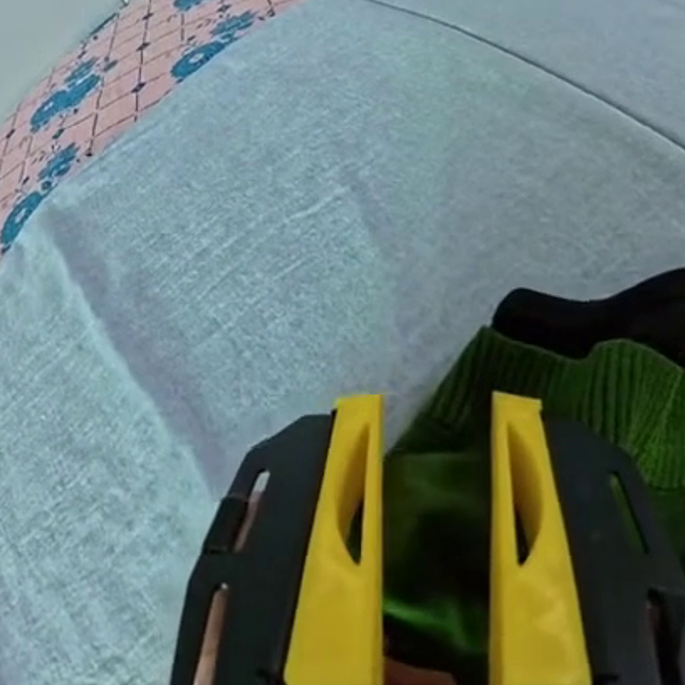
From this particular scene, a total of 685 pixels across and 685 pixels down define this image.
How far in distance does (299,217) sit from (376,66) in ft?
0.38

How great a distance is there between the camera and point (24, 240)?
0.28 meters

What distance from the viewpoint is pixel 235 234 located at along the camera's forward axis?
0.23 meters

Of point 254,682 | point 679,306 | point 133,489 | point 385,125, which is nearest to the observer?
point 254,682

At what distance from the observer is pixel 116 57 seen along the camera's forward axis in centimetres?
37.5

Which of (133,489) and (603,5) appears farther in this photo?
(603,5)

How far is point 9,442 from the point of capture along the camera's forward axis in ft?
0.72

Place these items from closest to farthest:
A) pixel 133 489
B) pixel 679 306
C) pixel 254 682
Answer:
pixel 254 682, pixel 679 306, pixel 133 489

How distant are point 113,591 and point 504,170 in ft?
0.82

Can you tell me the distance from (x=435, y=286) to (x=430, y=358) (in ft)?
0.10

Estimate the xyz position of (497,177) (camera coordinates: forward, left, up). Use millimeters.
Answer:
(202, -68, 77)

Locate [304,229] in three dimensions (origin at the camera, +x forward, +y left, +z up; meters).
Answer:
(0.217, 0.018, 0.052)

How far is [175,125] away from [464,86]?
0.17 m

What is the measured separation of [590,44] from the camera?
0.23 m

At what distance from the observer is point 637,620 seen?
0.181 ft

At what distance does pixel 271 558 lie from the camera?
0.08m

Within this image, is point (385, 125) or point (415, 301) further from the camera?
point (385, 125)

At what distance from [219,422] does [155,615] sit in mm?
82

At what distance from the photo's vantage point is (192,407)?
19.3cm

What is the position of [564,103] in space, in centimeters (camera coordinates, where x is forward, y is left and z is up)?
(21.3, -10.9, 12.8)

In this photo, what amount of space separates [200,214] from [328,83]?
10.6 centimetres

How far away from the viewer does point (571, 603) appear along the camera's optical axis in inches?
2.39
